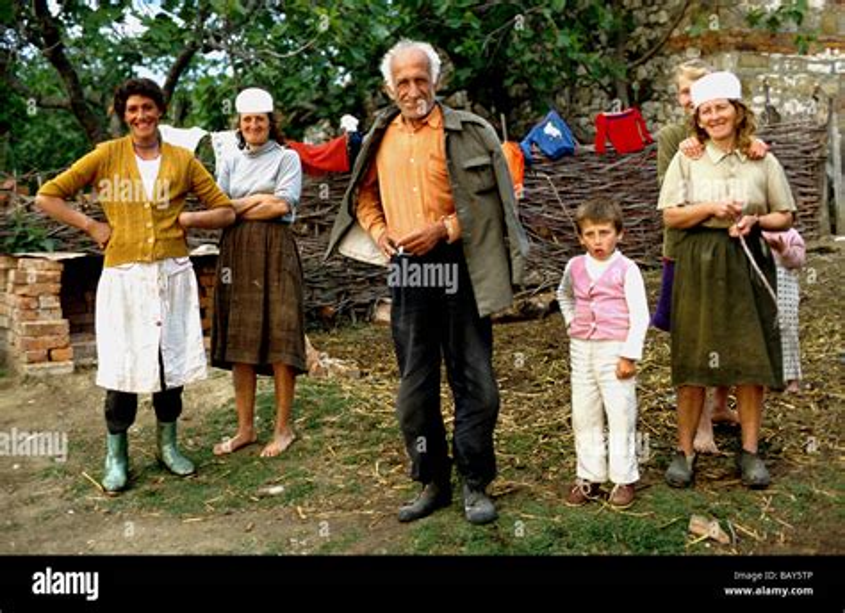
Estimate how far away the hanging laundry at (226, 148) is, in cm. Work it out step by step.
Endpoints: (211, 132), (217, 167)
True size ≈ 21.7 cm
Size in the image = √((217 - 211)² + (167 - 132)²) = 36 px
Focal length ≈ 870 px
Distance from the camera = focal length · true size / size in the image = 870 · 21.7 / 36 = 524.4 cm
